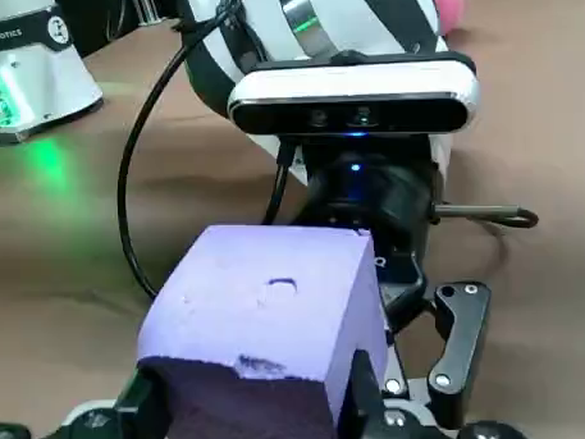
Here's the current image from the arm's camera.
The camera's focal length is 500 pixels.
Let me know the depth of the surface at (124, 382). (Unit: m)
Depth: 0.286 m.
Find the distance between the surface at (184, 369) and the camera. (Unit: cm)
It's about 12.3 cm away.
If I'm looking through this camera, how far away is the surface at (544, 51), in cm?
60.4 cm.
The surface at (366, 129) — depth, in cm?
About 23.5 cm from the camera.
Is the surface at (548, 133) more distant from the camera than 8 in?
yes
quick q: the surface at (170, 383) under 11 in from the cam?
yes
